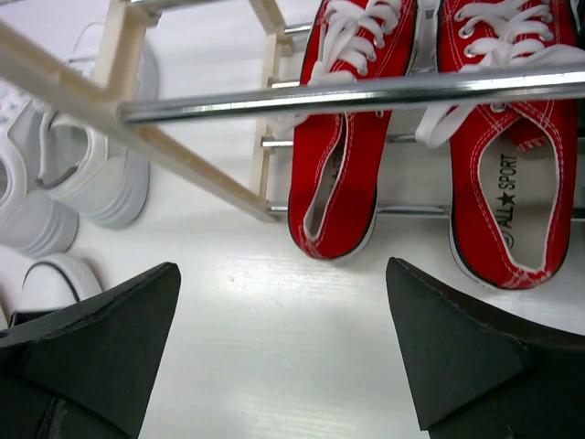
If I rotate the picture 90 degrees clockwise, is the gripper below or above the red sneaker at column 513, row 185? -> above
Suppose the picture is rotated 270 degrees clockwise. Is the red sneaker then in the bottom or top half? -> top
